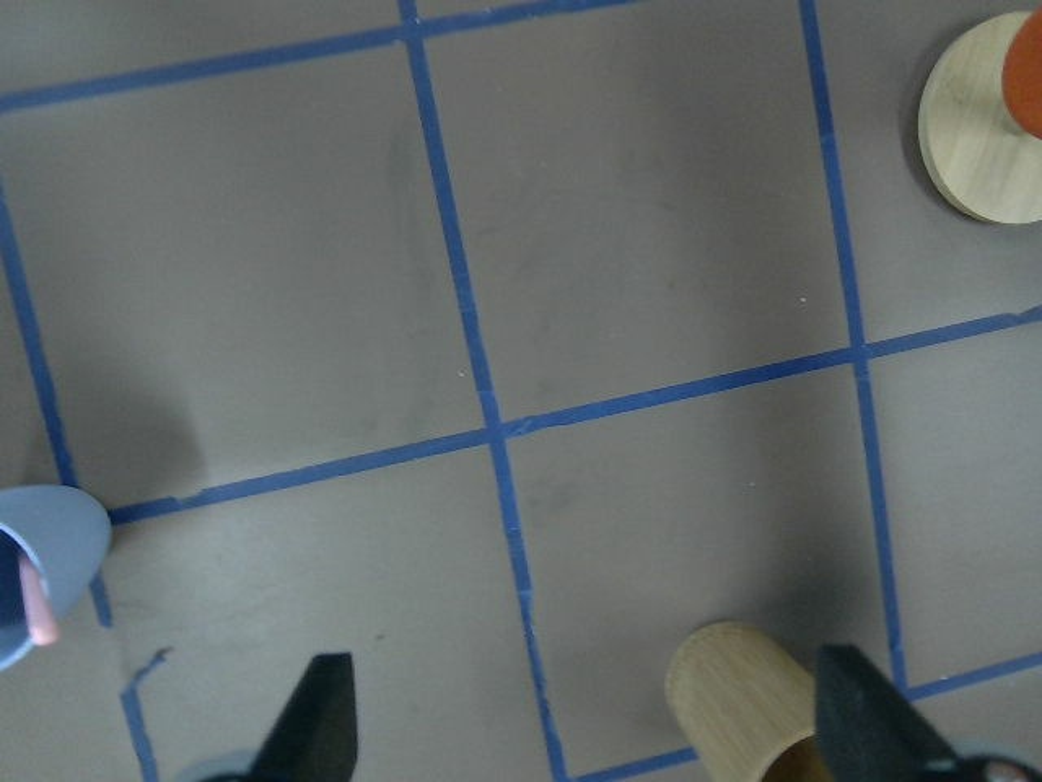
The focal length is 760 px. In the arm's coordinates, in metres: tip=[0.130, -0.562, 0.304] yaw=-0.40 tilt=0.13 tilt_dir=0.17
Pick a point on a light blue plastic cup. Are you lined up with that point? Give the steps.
Light blue plastic cup: at (59, 525)
Going straight down, the gripper lands at: (490, 468)
Gap right in the image ≈ -0.220 m
Gap up in the image ≈ -0.012 m
Image right, in the arm's axes = (cos(yaw), sin(yaw)) = (cos(-0.40), sin(-0.40)) = (0.921, -0.389)
Image up, in the arm's axes = (-sin(yaw), cos(yaw)) = (0.389, 0.921)
Move = gap right × image right + gap up × image up = -0.220 × (0.921, -0.389) + (-0.012) × (0.389, 0.921) = (-0.207, 0.075) m
New position = tip + move = (0.130, -0.562) + (-0.207, 0.075) = (-0.077, -0.487) m
Distance to move = √((-0.207)² + 0.075²) = 0.220 m
Lined up (within 0.02 m)? 0.220 ≥ 0.02, so no
